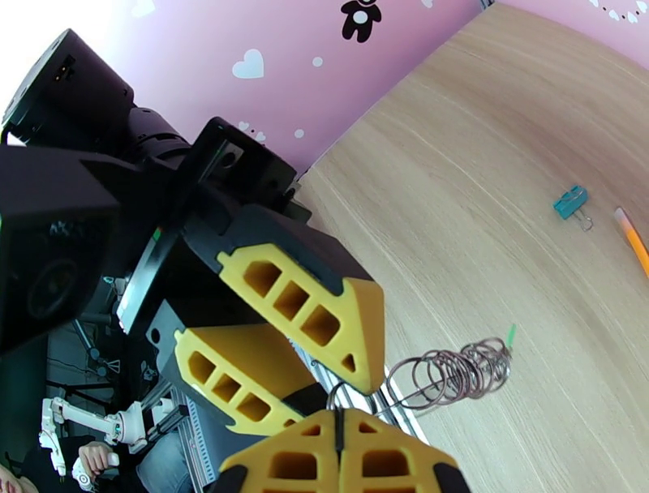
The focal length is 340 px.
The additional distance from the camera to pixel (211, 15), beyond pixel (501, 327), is 99 millimetres.
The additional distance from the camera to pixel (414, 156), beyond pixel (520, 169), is 132 millimetres.
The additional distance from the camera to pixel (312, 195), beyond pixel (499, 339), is 315 millimetres.
